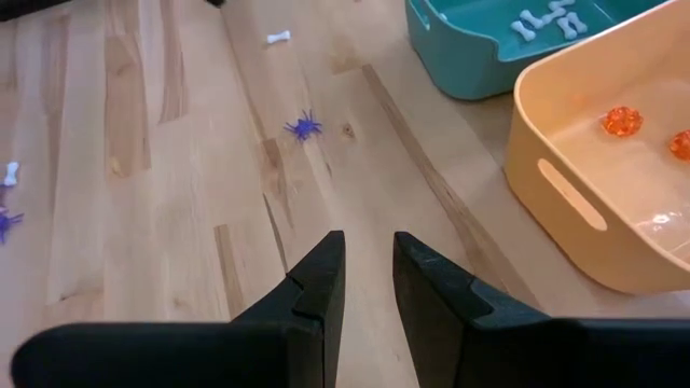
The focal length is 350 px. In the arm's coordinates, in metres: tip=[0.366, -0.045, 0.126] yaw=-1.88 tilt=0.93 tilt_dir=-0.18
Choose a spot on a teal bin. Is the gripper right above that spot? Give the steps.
Teal bin: pixel (486, 54)
Spot straight below the gripper: (392, 332)
Error right in the image ~ 0.077 m
Error up in the image ~ 0.164 m
Image right, in the arm's axes = (cos(yaw), sin(yaw)) = (cos(-1.88), sin(-1.88)) = (-0.304, -0.953)
Image up, in the arm's axes = (-sin(yaw), cos(yaw)) = (0.953, -0.304)
Move = error right * image right + error up * image up = 0.077 * (-0.304, -0.953) + 0.164 * (0.953, -0.304) = (0.133, -0.123) m
Goal = tip + move = (0.366, -0.045) + (0.133, -0.123) = (0.499, -0.168) m
Length of the move = sqrt(0.133**2 + (-0.123)**2) = 0.181 m
Lined up (within 0.02 m)? 0.181 >= 0.02, so no
